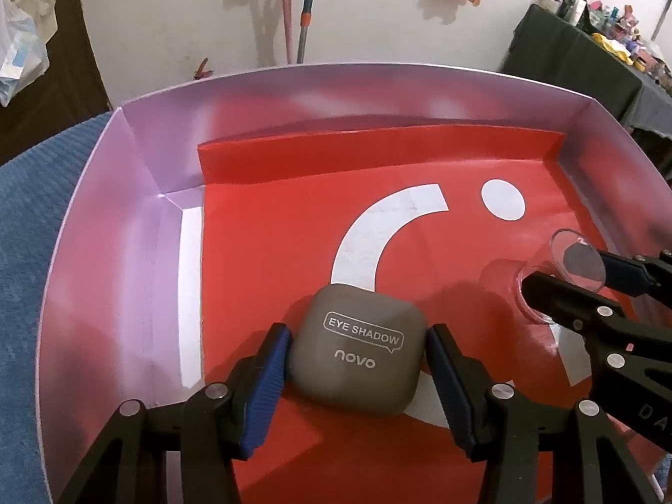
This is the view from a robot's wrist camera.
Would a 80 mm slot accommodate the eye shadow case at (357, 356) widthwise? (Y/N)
Y.
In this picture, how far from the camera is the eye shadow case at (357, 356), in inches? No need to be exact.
~4 in.
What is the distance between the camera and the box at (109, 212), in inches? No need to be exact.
~4 in.
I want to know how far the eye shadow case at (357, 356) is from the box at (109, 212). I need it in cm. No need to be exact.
~12 cm.
